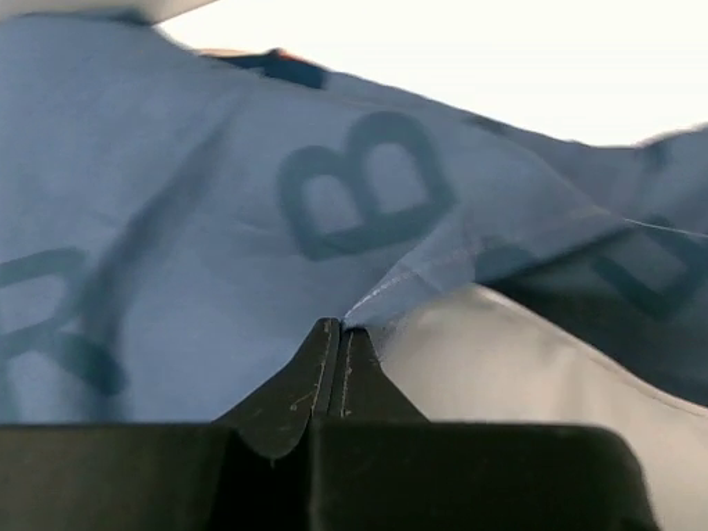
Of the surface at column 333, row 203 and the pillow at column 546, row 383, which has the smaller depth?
Should be the pillow at column 546, row 383.
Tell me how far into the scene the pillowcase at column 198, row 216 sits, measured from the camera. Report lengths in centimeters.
Approximately 19.5 centimeters.
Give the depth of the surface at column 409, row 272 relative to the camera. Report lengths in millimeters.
Depth: 170 millimeters.
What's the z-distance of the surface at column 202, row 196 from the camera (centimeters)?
19.6 centimeters.
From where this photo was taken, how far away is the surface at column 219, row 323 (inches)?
Approximately 7.0 inches.
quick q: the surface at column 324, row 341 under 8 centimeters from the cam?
No.
